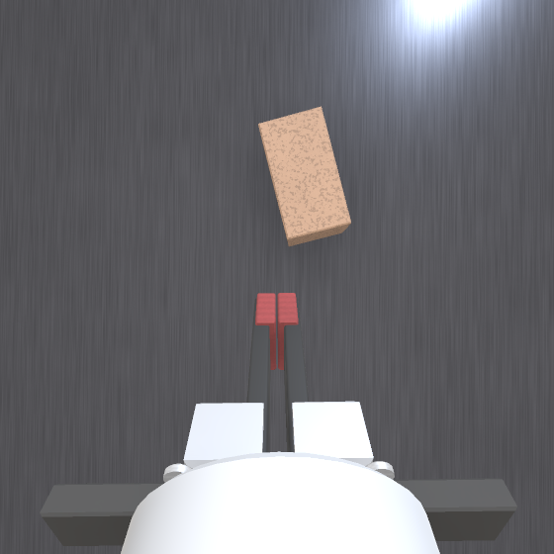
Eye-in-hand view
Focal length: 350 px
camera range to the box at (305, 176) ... 19 cm
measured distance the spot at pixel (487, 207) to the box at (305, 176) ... 12 cm
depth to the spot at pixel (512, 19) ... 22 cm
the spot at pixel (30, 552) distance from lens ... 23 cm
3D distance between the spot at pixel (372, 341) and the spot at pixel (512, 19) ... 22 cm
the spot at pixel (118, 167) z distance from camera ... 23 cm
